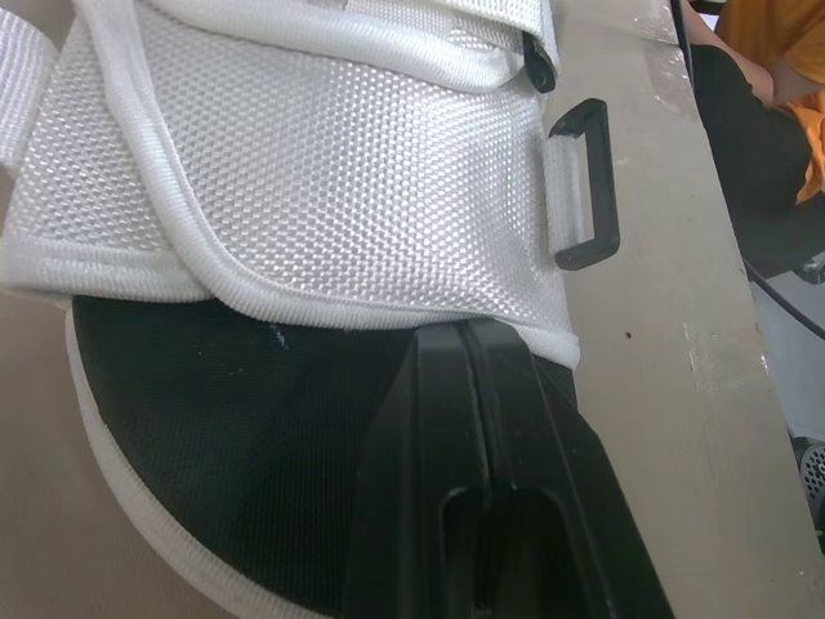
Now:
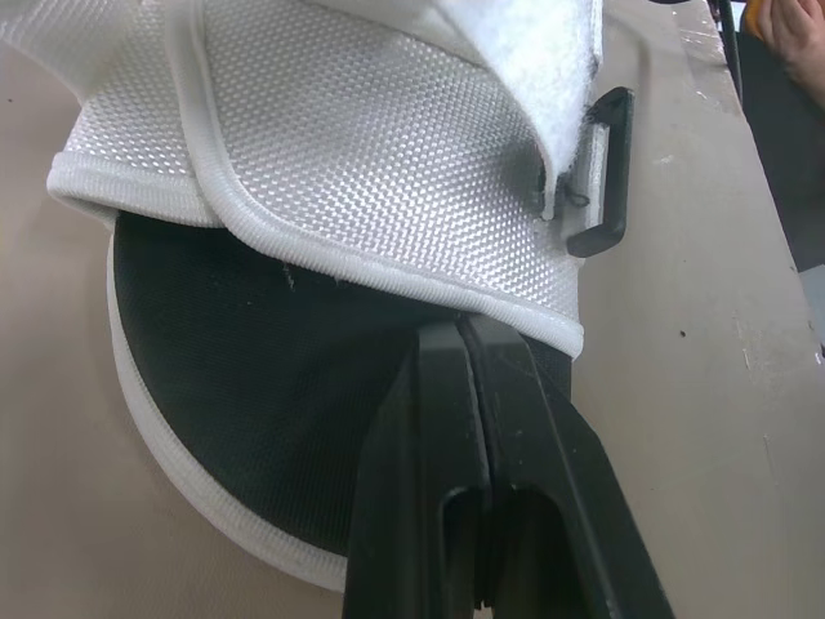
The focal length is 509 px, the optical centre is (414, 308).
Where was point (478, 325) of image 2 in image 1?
on the gripper
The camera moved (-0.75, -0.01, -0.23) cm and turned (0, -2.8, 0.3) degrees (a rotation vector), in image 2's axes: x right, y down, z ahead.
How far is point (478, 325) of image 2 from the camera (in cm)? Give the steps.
In image 1: it moves with the camera, so can't triangulate
Depth: about 8.8 cm
